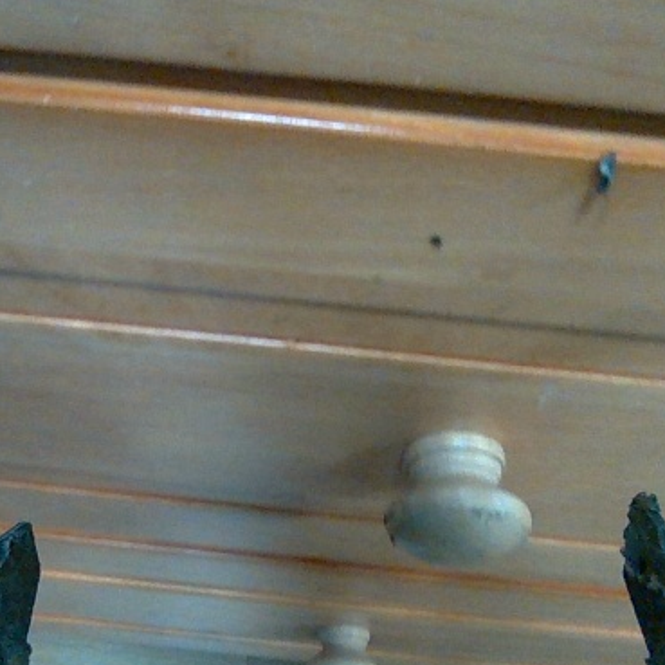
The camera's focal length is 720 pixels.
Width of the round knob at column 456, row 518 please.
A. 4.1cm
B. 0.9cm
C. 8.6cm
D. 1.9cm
D.
